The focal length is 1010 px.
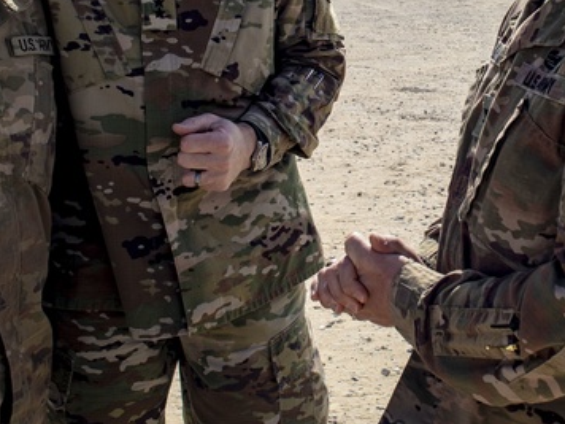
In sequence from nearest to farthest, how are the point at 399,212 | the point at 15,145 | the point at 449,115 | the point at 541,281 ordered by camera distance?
the point at 541,281
the point at 15,145
the point at 399,212
the point at 449,115

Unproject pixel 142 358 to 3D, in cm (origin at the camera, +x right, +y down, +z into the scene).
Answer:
(-33, 35, 259)

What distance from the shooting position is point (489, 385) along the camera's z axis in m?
1.81

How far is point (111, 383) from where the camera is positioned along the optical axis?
2.58 m

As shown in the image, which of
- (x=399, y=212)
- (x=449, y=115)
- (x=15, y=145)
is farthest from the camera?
(x=449, y=115)

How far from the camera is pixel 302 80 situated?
8.73 feet

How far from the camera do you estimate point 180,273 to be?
8.19ft

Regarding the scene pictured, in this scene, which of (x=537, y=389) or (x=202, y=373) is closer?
(x=537, y=389)

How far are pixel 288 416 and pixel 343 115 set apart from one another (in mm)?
7419

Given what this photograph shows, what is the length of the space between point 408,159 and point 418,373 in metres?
5.91

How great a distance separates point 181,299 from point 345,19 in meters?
18.4

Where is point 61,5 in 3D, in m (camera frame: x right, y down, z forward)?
(-0.53, -0.50, 2.50)

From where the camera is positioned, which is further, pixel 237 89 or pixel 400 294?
pixel 237 89

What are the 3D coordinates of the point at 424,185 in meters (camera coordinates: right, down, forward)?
(1.02, -0.19, 7.20)

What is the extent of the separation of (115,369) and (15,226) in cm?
50

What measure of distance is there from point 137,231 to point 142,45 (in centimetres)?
45

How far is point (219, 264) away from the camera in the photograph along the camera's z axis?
8.33 feet

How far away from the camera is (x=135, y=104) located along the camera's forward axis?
2.50 m

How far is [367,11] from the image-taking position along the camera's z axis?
74.6ft

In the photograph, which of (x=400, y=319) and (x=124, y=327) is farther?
(x=124, y=327)

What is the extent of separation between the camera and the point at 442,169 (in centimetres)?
765

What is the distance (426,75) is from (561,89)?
35.7ft

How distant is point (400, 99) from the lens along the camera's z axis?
1076cm
